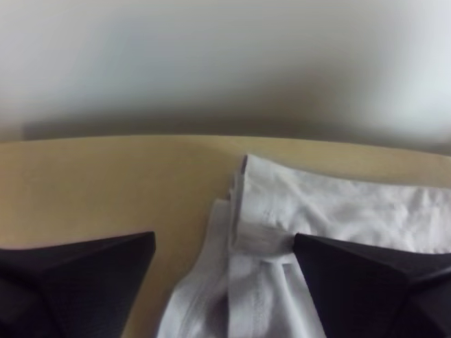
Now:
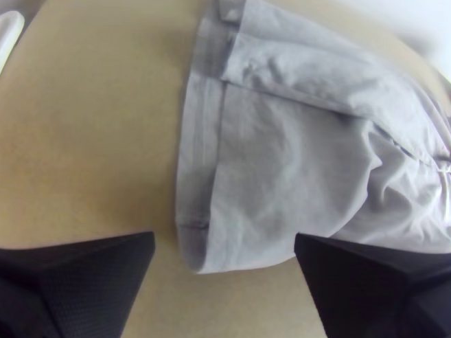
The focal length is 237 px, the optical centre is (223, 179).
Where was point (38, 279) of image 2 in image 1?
on the gripper
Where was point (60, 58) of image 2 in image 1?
out of view
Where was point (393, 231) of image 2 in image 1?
out of view
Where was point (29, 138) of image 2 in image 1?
out of view
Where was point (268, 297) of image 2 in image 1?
out of view
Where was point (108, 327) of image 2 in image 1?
on the gripper
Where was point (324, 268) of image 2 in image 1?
on the gripper
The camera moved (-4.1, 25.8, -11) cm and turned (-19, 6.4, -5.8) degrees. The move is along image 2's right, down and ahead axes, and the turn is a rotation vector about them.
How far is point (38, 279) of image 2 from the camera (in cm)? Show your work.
In image 1: it moves with the camera, so can't triangulate
Depth by eye ~ 3.7 cm
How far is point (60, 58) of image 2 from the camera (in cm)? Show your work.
In image 1: out of view, so can't triangulate
Depth by eye ~ 17.0 cm
